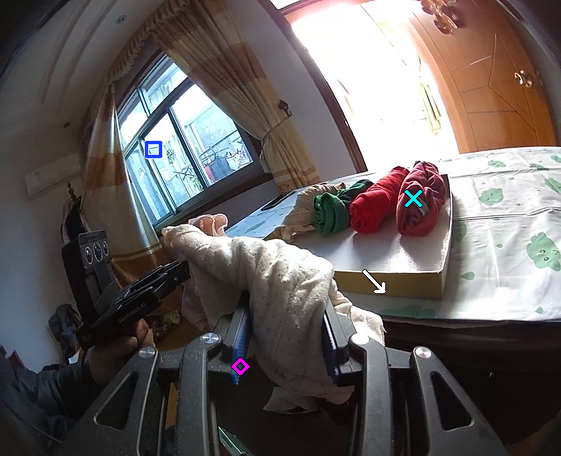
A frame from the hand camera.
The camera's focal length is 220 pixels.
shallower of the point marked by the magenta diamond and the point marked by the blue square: the point marked by the magenta diamond
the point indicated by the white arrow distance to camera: 18.3 centimetres
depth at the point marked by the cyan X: 22.7 centimetres
